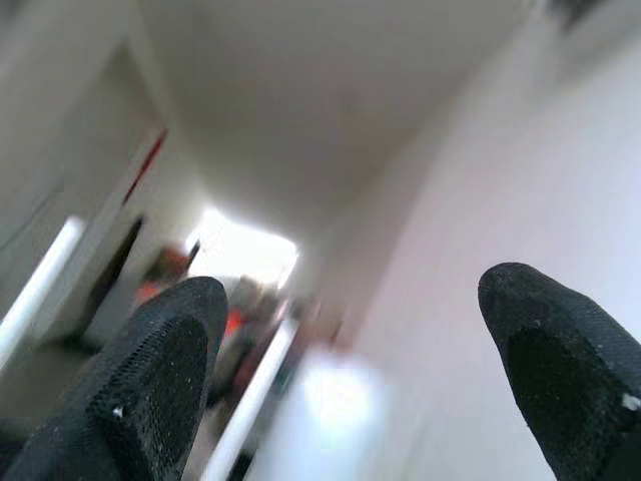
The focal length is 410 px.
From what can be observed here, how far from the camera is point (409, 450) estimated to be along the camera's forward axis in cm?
82.4

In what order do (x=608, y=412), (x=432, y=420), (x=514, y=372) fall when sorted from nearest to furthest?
(x=608, y=412)
(x=514, y=372)
(x=432, y=420)

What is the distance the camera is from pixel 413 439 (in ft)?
2.724

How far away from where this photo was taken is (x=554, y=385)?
71 millimetres

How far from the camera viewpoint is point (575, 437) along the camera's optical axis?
6.7 centimetres

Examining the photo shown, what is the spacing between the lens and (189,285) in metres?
0.088

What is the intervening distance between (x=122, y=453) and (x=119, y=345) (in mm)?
16

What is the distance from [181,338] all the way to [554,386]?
0.216 ft

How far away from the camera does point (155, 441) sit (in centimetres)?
6.5

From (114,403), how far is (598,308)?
8.1 centimetres

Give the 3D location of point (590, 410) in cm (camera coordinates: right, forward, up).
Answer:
(4.2, 6.3, -2.7)

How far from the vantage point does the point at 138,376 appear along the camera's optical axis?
6.1 centimetres

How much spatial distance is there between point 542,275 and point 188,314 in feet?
0.234

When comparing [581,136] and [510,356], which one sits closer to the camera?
[510,356]

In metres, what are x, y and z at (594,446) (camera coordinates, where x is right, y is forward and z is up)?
(0.042, 0.063, -0.032)

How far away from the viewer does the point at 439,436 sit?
76.9 centimetres

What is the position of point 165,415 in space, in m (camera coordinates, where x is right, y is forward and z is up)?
(-0.026, 0.067, -0.030)

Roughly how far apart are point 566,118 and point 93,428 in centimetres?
106.4

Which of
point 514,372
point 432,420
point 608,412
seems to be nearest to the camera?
point 608,412

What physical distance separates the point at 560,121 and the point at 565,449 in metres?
1.026

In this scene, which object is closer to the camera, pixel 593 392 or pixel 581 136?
pixel 593 392

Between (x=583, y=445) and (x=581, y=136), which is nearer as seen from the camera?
(x=583, y=445)

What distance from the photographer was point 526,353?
0.078 meters
